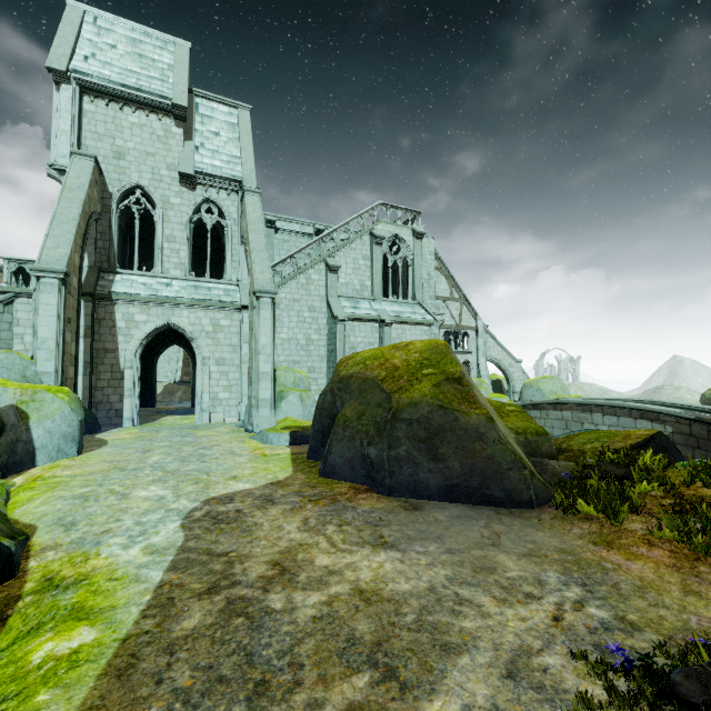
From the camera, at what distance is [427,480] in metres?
6.67

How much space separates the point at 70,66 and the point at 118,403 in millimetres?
15176

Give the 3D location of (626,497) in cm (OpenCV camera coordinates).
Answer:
(418, 219, 549)

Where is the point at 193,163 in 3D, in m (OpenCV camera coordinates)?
(-8.16, -9.68, 17.95)

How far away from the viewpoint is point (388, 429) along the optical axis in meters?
7.36

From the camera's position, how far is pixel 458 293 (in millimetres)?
30484

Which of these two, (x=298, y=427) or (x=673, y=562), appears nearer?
(x=673, y=562)

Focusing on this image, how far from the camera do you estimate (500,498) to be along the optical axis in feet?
20.5

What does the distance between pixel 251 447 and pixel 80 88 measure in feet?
60.1

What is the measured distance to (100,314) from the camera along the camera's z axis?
15625 mm

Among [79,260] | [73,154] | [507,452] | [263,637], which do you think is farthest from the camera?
[73,154]

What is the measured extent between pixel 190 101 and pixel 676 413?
95.1 feet

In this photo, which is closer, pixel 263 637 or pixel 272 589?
pixel 263 637

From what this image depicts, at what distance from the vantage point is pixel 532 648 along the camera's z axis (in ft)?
9.80

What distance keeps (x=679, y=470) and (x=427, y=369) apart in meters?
4.90

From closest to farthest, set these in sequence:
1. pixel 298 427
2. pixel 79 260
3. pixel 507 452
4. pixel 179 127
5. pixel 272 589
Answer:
pixel 272 589 < pixel 507 452 < pixel 298 427 < pixel 79 260 < pixel 179 127

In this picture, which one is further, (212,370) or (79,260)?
(212,370)

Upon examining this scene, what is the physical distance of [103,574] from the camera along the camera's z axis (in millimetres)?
4168

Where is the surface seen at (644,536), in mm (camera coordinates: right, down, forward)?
(3870, 2414, 4754)

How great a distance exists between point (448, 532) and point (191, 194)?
766 inches

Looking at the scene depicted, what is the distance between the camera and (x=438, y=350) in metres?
9.73

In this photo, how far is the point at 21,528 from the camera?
5758 millimetres

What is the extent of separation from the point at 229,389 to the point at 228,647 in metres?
15.7
